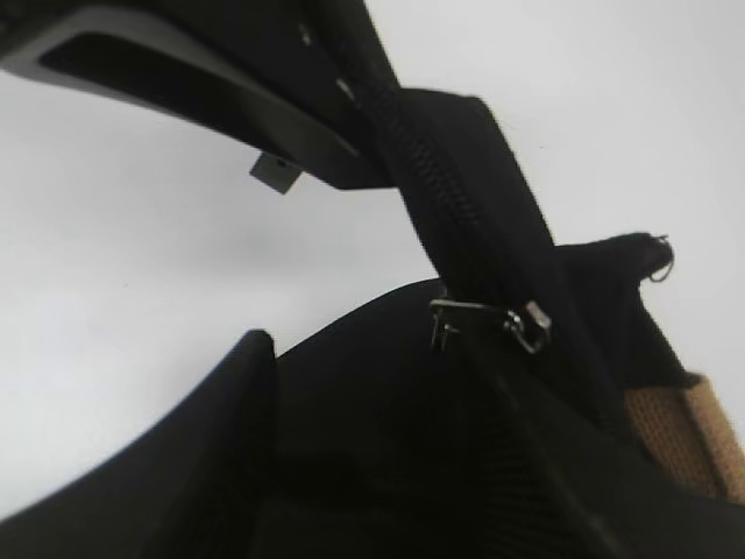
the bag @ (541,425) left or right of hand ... Right.
